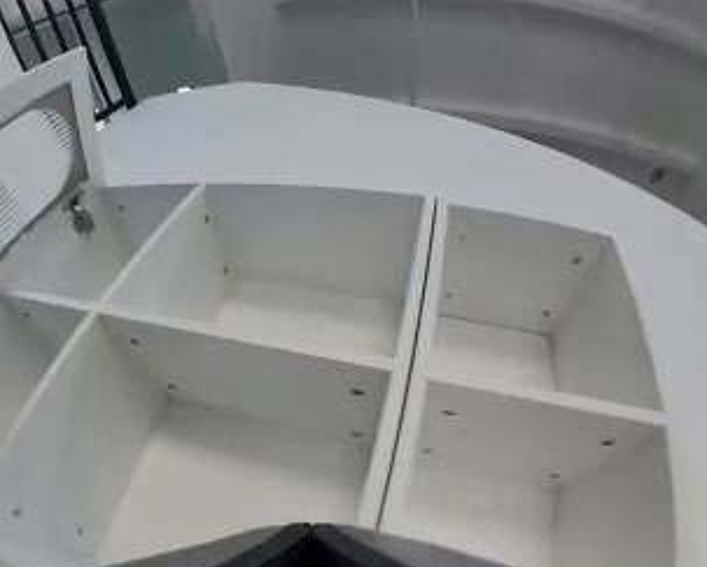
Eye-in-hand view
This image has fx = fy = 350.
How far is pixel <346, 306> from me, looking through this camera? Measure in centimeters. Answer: around 69.8 centimeters
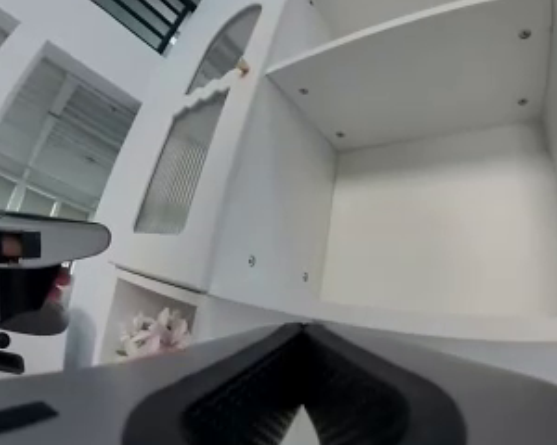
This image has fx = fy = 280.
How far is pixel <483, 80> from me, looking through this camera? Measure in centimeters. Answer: around 29.0 centimeters
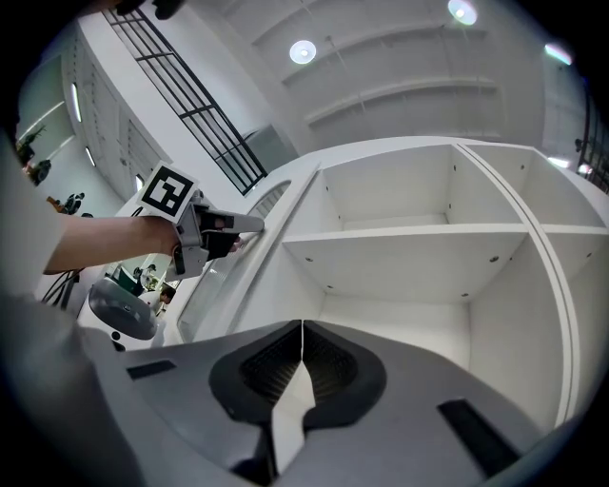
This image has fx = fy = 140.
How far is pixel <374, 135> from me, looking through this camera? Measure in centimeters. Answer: around 258.8 centimeters
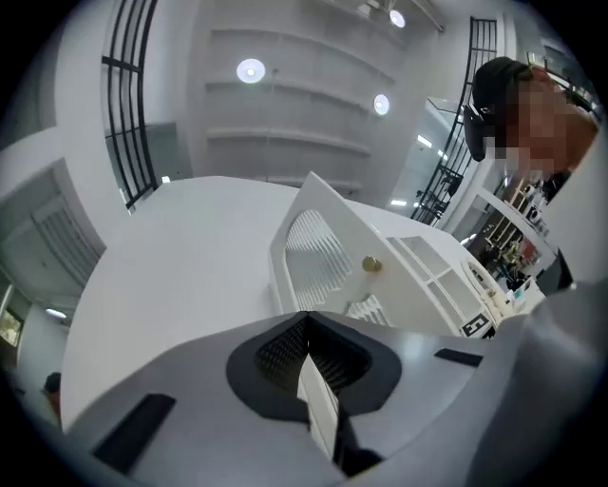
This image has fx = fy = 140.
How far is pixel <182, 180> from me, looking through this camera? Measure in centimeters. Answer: around 154.8 centimeters
